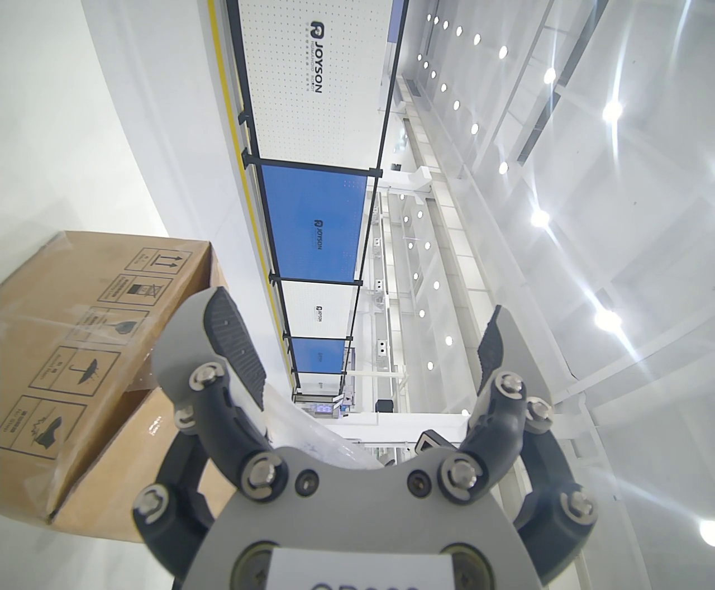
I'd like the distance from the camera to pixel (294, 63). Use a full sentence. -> The distance from the camera to pixel (294, 63) is 1.73 meters.
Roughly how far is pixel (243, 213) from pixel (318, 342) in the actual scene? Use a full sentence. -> The distance separating pixel (243, 213) and pixel (318, 342) is roughly 2.74 meters.
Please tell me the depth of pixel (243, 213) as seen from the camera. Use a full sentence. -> The estimated depth of pixel (243, 213) from the camera is 2.30 meters.
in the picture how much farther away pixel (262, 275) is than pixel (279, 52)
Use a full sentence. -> Relative to pixel (279, 52), pixel (262, 275) is further back by 1.30 meters.
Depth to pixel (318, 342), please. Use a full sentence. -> From the look of it, pixel (318, 342) is 4.56 meters from the camera.
